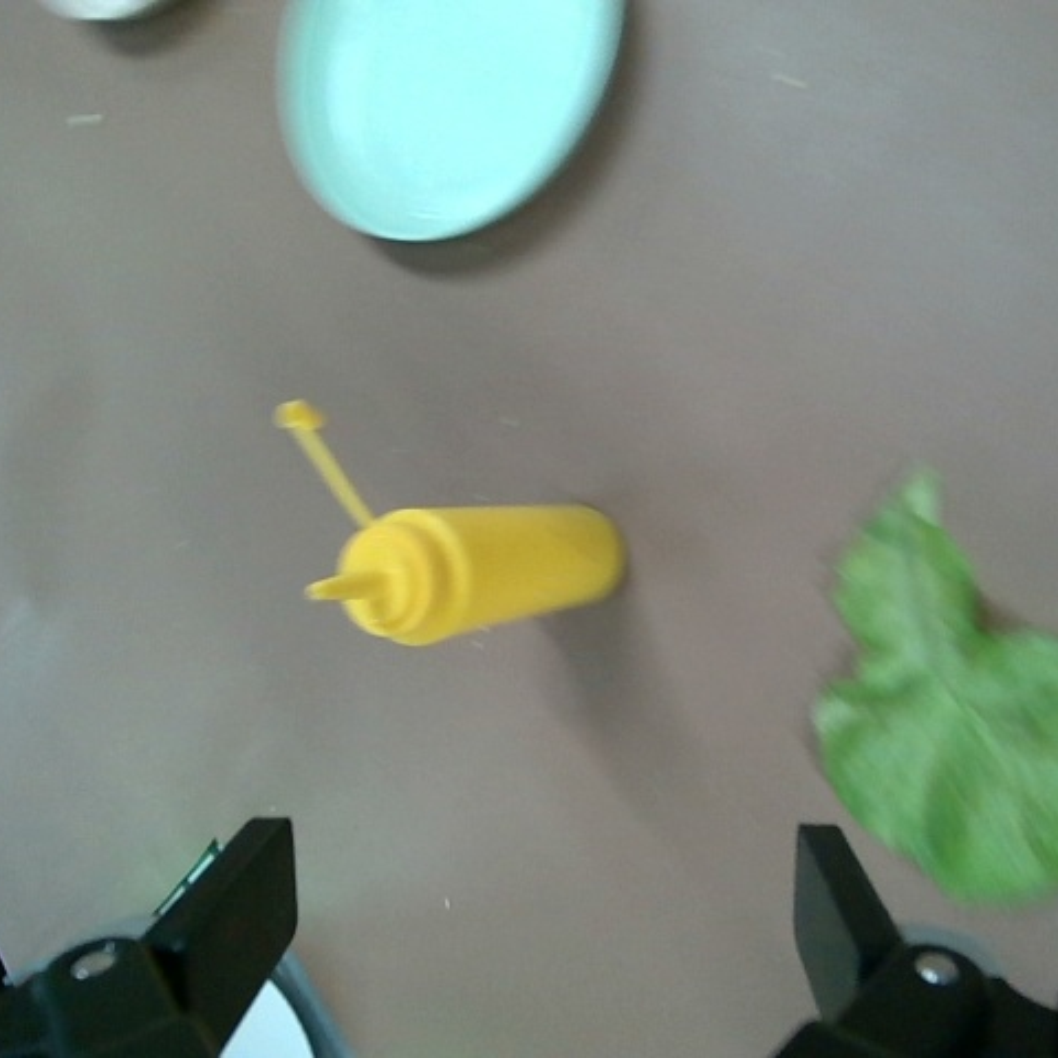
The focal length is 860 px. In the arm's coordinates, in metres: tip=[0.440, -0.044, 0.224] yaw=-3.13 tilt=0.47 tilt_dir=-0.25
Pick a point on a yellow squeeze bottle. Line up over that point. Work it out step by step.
Yellow squeeze bottle: at (435, 574)
Going straight down, the gripper lands at: (815, 667)
Gap right in the picture: about -0.093 m
Gap up in the picture: about 0.047 m
Picture right, in the arm's axes = (cos(yaw), sin(yaw)) = (cos(-3.13), sin(-3.13)) = (-1.000, -0.012)
Picture up, in the arm's axes = (-sin(yaw), cos(yaw)) = (0.012, -1.000)
Move = gap right * picture right + gap up * picture up = -0.093 * (-1.000, -0.012) + 0.047 * (0.012, -1.000) = (0.094, -0.046) m
New position = tip + move = (0.440, -0.044) + (0.094, -0.046) = (0.534, -0.090) m
Length of the move = sqrt(0.094^2 + (-0.046)^2) = 0.105 m
Lined up to begin with (within 0.02 m)? 0.105 >= 0.02, so no
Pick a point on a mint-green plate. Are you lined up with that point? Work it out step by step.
Mint-green plate: at (430, 111)
Going straight down, the gripper lands at: (815, 667)
Gap right in the picture: about -0.196 m
Gap up in the picture: about 0.286 m
Picture right, in the arm's axes = (cos(yaw), sin(yaw)) = (cos(-3.13), sin(-3.13)) = (-1.000, -0.012)
Picture up, in the arm's axes = (-sin(yaw), cos(yaw)) = (0.012, -1.000)
Move = gap right * picture right + gap up * picture up = -0.196 * (-1.000, -0.012) + 0.286 * (0.012, -1.000) = (0.199, -0.284) m
New position = tip + move = (0.440, -0.044) + (0.199, -0.284) = (0.639, -0.328) m
Length of the move = sqrt(0.199^2 + (-0.284)^2) = 0.347 m
Lined up (within 0.02 m)? 0.347 >= 0.02, so no
